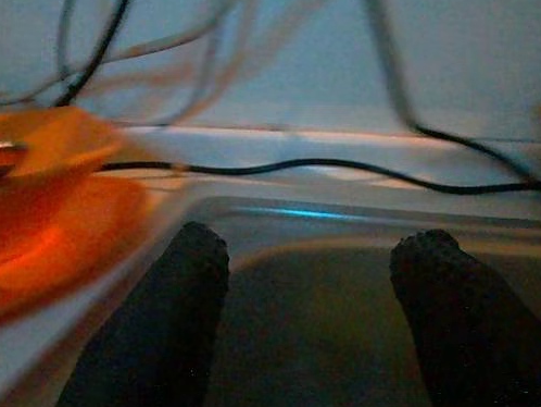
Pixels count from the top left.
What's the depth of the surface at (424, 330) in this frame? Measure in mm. Approximately 88 mm.
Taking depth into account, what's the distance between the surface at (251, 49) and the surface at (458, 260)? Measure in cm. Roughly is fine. Approximately 28 cm.
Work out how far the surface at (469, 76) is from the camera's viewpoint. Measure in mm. About 298 mm from the camera.
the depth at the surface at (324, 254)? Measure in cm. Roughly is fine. 27 cm, roughly.
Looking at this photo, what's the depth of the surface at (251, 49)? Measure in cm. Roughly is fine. About 33 cm.
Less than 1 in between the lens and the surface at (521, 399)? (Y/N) N
